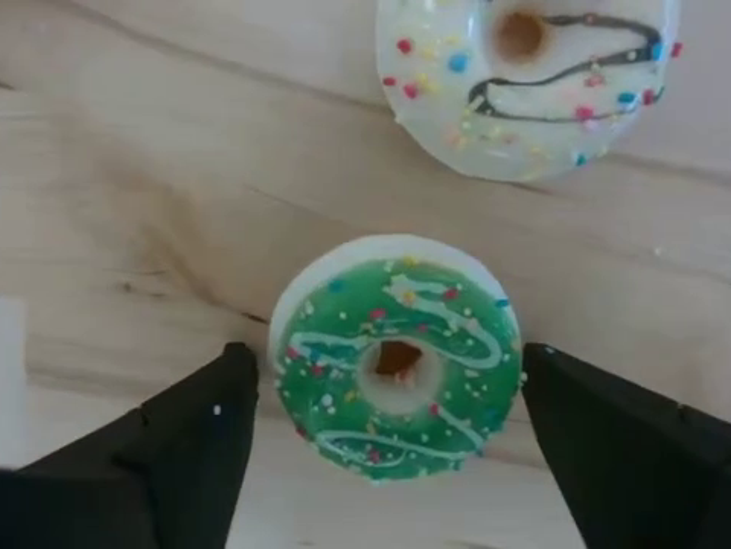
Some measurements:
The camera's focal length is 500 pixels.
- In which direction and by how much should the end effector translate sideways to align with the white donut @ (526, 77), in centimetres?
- Right 2.0 centimetres.
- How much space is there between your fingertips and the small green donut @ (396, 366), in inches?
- About 0.4 inches.
